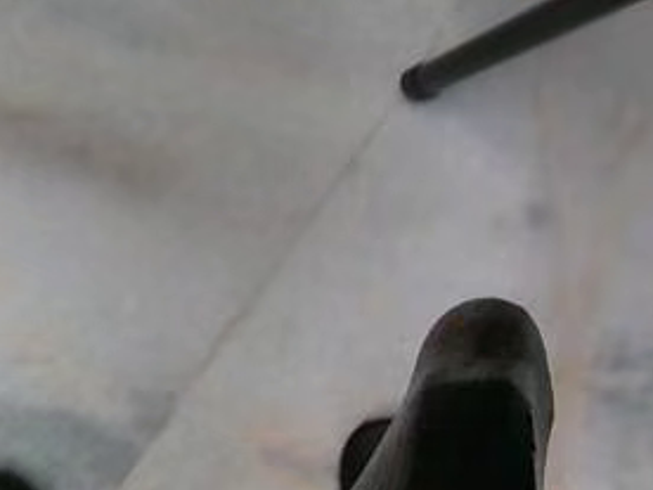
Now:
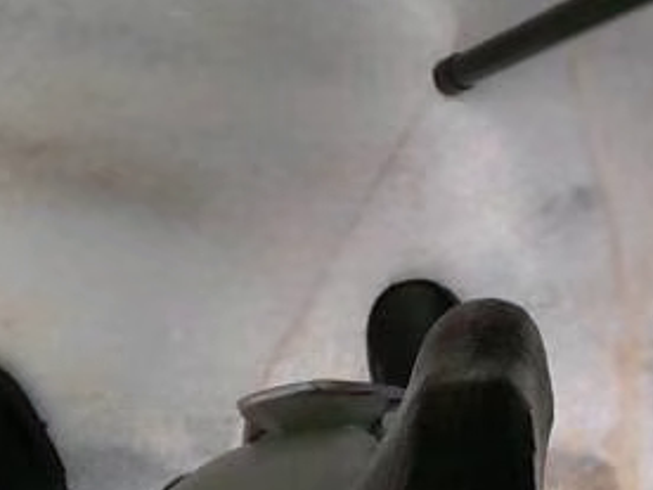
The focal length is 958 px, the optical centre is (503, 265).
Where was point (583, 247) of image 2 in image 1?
[530, 261]
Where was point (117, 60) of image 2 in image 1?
[103, 40]
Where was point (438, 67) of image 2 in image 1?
[406, 73]
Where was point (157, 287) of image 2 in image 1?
[116, 259]
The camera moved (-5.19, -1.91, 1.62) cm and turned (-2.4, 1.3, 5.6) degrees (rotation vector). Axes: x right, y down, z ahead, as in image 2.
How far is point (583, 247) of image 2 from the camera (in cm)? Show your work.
In image 1: (530, 261)
Lens distortion: small
Without the rotation = (530, 261) rotated by (2.4, -1.3, -5.6) degrees = (506, 219)
Disparity in x = 506 - 583 = -77 px
Pixels from centre = 506 - 503 = 3 px
Depth = (focal length * move right - pixels from centre * move ahead) / disparity = (958 * (-5.19) - 3 * 1.62) / (-77) = (-4972.02 - 4.86) / (-77) = -4976.88 / (-77) = 64.6 cm
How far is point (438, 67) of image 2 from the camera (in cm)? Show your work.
In image 1: (406, 73)
Lens distortion: small
Without the rotation = (406, 73) rotated by (2.4, -1.3, -5.6) degrees = (363, 42)
Disparity in x = 363 - 438 = -75 px
Pixels from centre = 363 - 503 = -140 px
Depth = (focal length * move right - pixels from centre * move ahead) / disparity = (958 * (-5.19) - (-140) * 1.62) / (-75) = (-4972.02 - (-226.8)) / (-75) = -4745.22 / (-75) = 63.3 cm
